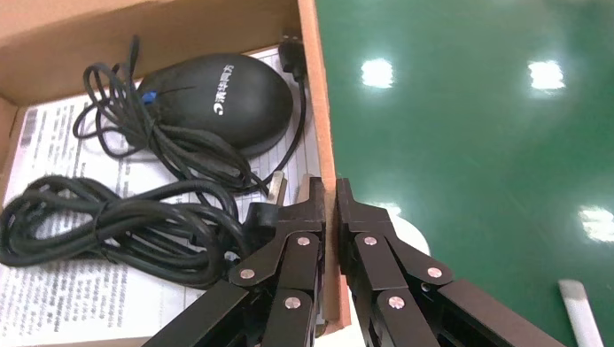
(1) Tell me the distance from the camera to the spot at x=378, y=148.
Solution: 1181 mm
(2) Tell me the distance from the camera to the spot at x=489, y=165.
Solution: 1160 mm
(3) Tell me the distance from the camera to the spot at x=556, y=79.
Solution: 1279 mm
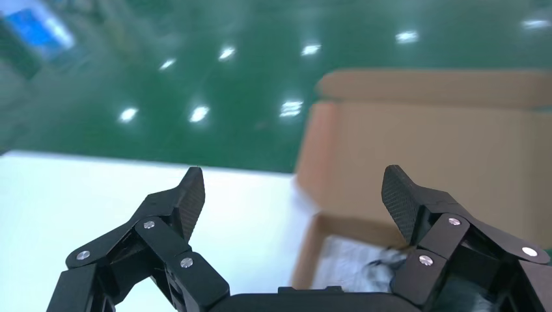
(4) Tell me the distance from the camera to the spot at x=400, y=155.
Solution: 353 mm
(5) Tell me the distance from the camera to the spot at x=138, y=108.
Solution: 684 mm
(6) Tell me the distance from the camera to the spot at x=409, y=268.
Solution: 77 mm
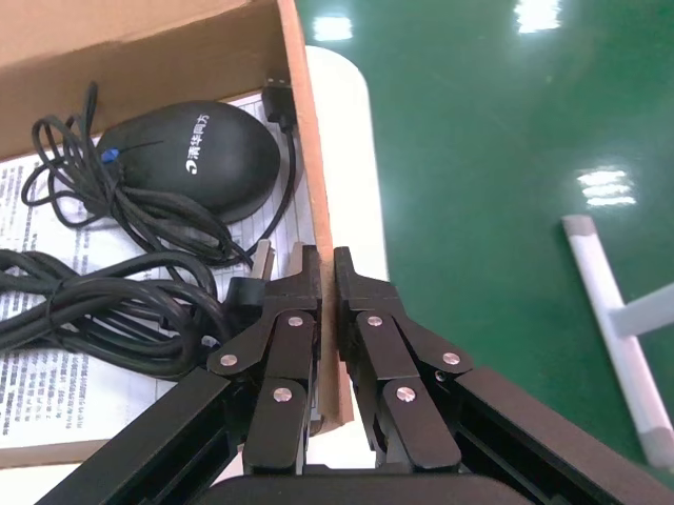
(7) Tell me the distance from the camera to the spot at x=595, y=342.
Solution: 944 mm
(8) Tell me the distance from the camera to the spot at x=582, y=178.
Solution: 1059 mm
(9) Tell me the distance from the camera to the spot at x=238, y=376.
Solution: 95 mm
